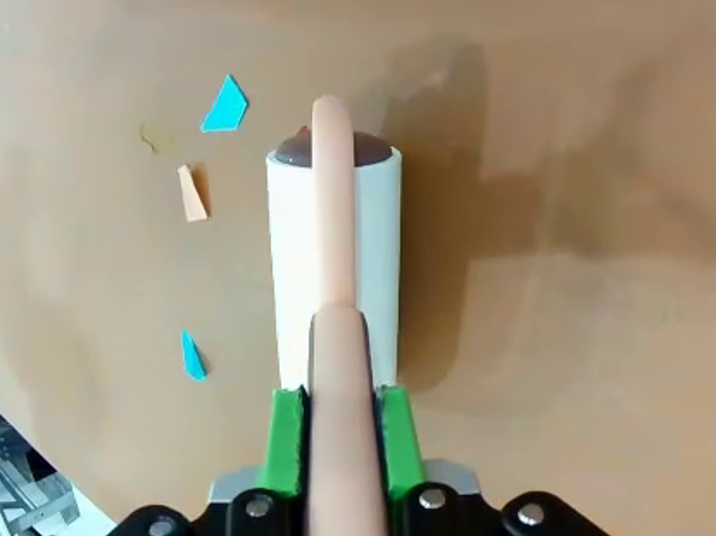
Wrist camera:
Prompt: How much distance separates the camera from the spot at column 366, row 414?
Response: Roughly 13.9 cm from the viewpoint.

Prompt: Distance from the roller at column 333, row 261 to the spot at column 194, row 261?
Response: approx 18.6 cm

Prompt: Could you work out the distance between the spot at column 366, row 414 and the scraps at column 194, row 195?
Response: Roughly 22.7 cm.

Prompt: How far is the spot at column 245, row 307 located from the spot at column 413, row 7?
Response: They're about 17.8 cm apart.

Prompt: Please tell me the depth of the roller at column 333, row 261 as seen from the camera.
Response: I'd estimate 18.5 cm.

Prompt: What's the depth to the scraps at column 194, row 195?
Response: Approximately 33.4 cm.

